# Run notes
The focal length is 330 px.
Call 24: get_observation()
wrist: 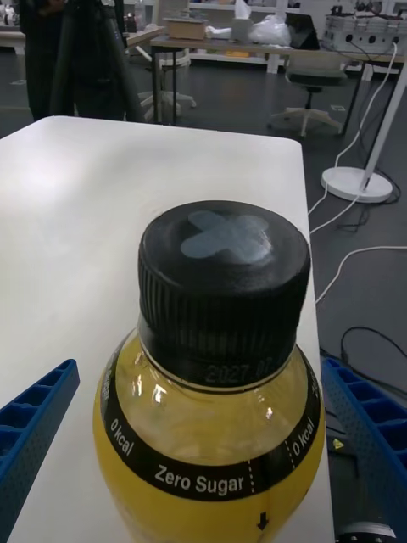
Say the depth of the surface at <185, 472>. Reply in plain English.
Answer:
The distance from the camera to the surface at <185, 472> is 10.6 centimeters.
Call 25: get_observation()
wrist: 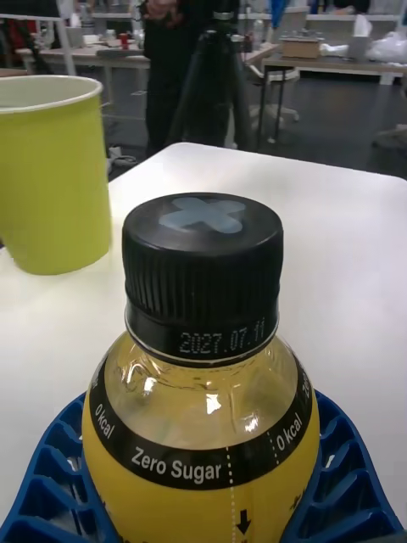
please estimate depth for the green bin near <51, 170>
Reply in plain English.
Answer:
The camera is separated from the green bin near <51, 170> by 38.9 centimeters.
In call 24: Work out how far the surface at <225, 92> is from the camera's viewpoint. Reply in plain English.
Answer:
The surface at <225, 92> sits 432.6 centimeters from the camera.
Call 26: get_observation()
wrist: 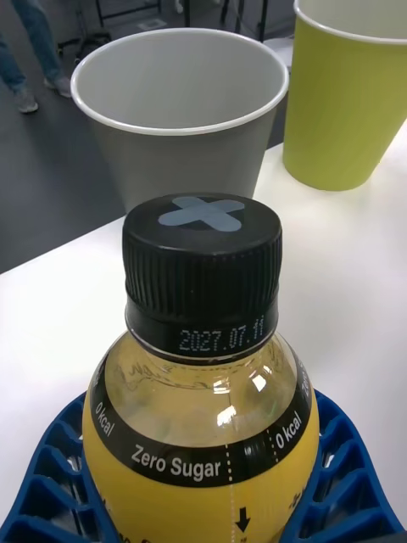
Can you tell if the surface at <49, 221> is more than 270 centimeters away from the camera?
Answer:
no
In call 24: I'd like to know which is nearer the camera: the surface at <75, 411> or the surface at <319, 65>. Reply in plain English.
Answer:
Between the surface at <75, 411> and the surface at <319, 65>, the one that comes first in depth is the surface at <75, 411>.
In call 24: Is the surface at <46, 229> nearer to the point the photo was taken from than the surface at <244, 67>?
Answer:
yes
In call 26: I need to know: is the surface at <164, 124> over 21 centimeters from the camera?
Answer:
yes
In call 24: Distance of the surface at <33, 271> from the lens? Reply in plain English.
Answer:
The camera sees the surface at <33, 271> at a depth of 36.5 centimeters.
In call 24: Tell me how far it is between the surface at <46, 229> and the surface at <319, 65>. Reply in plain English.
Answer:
The distance from the surface at <46, 229> to the surface at <319, 65> is 297.5 centimeters.
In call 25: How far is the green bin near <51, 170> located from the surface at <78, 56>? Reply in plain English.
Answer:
The green bin near <51, 170> and the surface at <78, 56> are 256.1 centimeters apart.
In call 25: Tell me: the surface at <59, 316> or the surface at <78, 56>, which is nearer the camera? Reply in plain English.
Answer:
Of the surface at <59, 316> and the surface at <78, 56>, the shallower in depth is the surface at <59, 316>.
